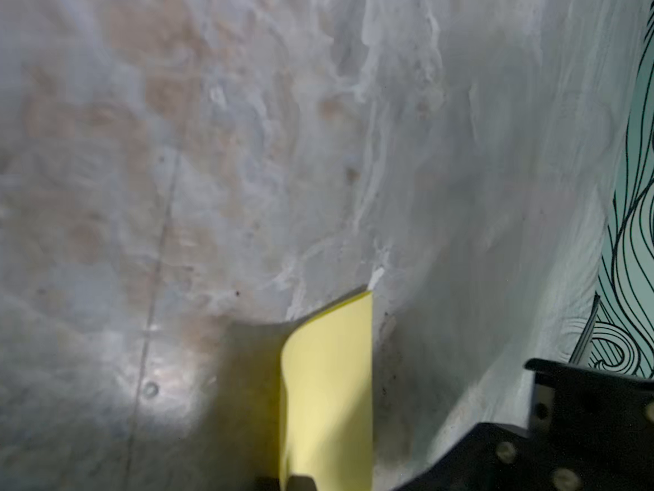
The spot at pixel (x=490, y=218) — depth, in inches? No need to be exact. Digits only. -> 8
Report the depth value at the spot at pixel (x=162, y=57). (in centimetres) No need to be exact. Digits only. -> 6
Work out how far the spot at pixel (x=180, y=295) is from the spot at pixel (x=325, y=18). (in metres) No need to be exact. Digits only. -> 0.07
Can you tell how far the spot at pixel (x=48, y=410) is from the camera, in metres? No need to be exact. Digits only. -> 0.05
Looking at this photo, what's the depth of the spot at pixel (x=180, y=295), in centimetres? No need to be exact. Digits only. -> 7
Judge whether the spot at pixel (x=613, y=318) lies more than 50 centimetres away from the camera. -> yes
